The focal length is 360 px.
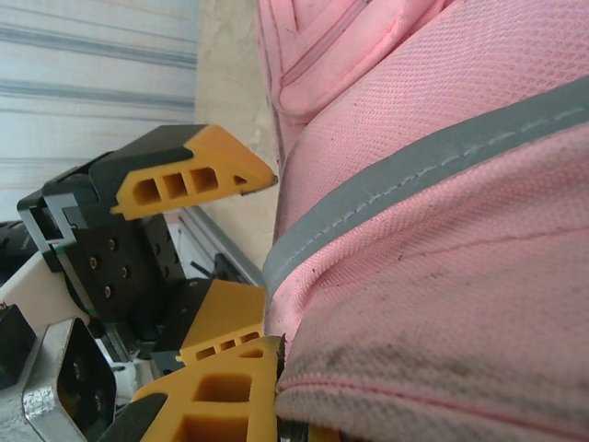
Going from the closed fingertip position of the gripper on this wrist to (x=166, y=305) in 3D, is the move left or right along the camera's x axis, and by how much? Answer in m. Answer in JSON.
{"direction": "left", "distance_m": 0.070}

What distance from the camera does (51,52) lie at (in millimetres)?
528

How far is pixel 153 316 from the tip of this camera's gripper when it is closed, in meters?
0.114

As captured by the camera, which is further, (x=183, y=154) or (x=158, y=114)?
(x=158, y=114)

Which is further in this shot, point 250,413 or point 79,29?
point 79,29

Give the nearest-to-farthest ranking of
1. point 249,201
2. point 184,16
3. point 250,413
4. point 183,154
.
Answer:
point 250,413 < point 183,154 < point 249,201 < point 184,16

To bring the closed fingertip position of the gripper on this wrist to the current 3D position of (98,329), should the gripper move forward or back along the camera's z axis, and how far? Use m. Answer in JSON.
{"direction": "forward", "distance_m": 0.062}

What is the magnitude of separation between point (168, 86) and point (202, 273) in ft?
1.102

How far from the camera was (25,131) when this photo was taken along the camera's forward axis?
54.7 centimetres

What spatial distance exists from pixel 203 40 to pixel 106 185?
0.496 meters

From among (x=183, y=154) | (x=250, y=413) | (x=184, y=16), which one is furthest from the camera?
(x=184, y=16)

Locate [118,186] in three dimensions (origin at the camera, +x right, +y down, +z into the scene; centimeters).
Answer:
(-6.5, -1.2, 13.0)

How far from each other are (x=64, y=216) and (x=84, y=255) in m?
0.017

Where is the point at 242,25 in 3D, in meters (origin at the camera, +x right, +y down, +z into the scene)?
(-0.065, -0.237, 0.436)

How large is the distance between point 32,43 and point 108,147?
174 millimetres

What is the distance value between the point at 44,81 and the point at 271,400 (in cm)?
65.1

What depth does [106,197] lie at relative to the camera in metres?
0.132

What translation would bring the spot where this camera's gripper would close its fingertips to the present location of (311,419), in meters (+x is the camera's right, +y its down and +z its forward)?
(0.001, -0.005, -0.039)

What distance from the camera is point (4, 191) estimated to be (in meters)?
0.562

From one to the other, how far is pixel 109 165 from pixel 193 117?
57.8cm

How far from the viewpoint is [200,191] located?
13.3 centimetres

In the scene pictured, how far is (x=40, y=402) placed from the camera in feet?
0.350

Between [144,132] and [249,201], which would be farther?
[144,132]

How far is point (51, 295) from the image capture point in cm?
14.2

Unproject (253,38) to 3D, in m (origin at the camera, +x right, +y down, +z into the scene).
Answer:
(-0.050, -0.212, 0.417)

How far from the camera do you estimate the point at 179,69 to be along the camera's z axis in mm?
625

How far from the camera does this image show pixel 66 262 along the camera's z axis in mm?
142
